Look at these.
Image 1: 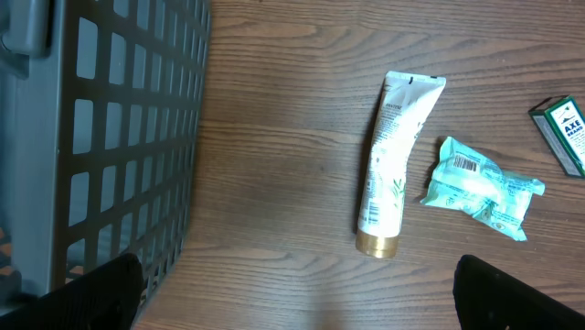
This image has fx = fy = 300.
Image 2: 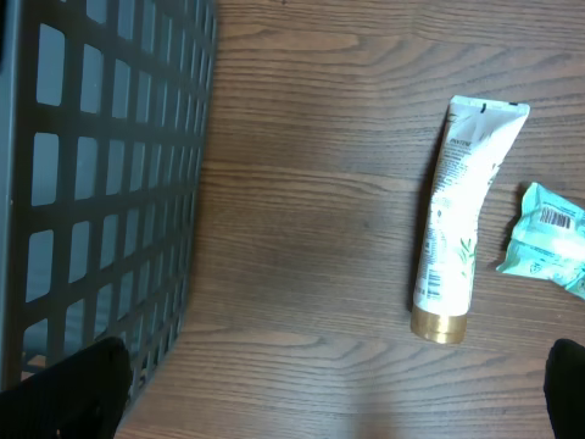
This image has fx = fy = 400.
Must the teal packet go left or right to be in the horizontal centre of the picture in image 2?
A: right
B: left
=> B
